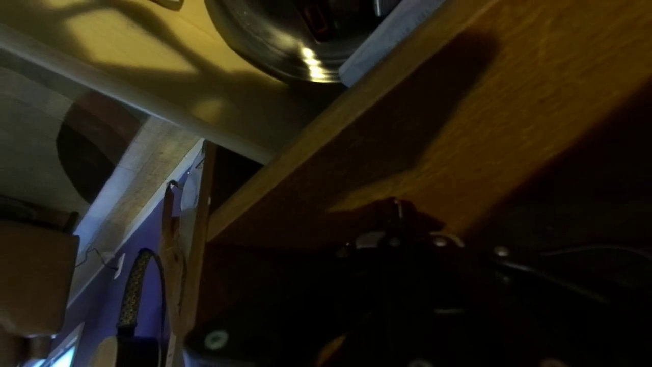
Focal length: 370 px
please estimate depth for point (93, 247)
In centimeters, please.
approximately 237.7 centimeters
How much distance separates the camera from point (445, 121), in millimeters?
approximately 129 millimeters
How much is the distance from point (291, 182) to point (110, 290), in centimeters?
approximately 226.9 centimeters
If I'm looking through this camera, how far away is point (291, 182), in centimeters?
approximately 15.2 centimeters
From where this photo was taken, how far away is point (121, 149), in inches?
approximately 67.1 inches
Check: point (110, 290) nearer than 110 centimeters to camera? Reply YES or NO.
NO
